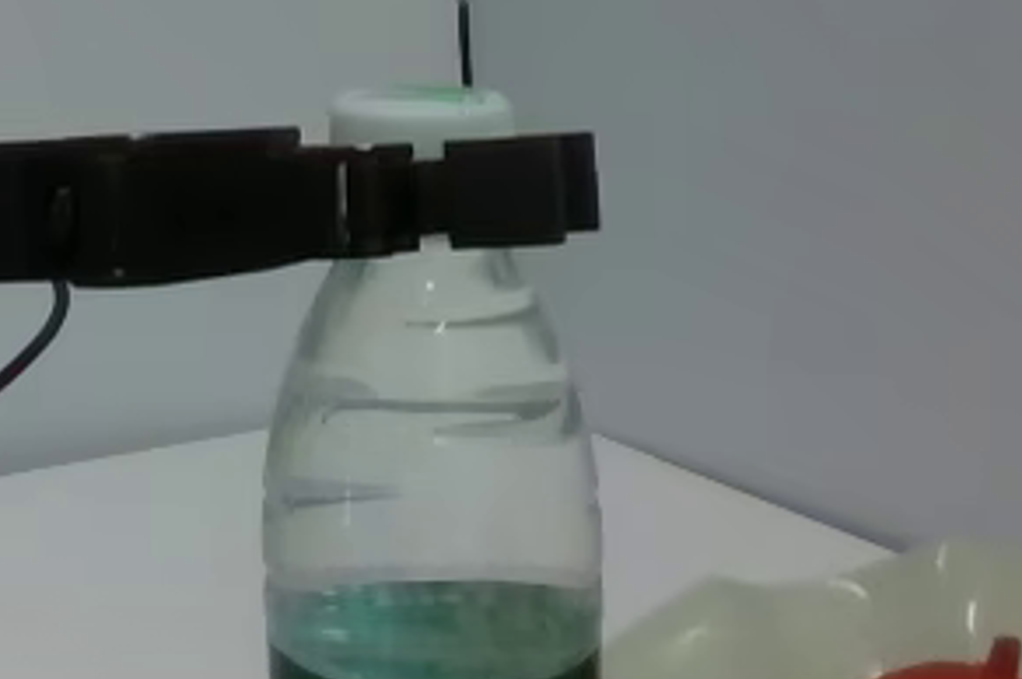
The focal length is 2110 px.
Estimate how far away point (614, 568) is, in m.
0.70
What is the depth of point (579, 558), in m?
0.38
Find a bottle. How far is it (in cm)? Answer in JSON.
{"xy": [428, 498], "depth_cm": 37.4}
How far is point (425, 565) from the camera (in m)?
0.37
